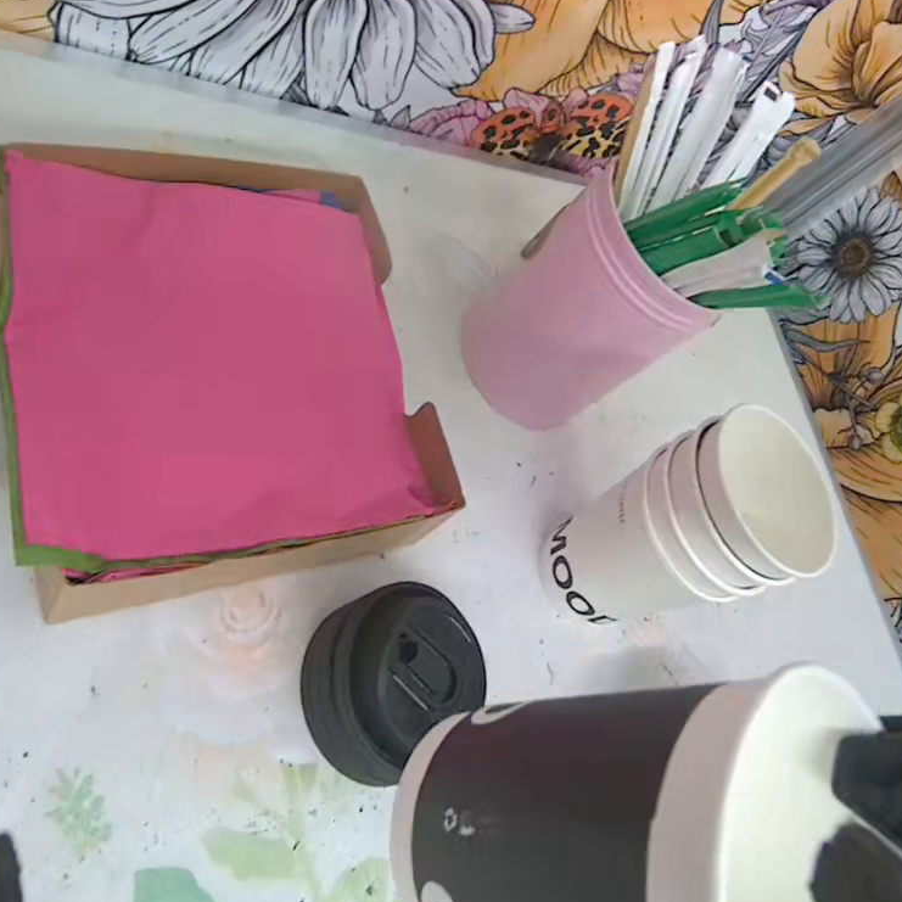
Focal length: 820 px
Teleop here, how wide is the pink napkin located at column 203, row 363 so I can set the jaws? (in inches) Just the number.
8.1
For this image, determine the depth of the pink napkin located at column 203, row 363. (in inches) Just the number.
16.4
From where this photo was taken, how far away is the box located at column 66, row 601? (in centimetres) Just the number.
34.3
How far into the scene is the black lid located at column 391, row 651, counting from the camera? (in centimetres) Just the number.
39.8
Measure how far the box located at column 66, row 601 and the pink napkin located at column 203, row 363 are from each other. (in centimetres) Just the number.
12.8
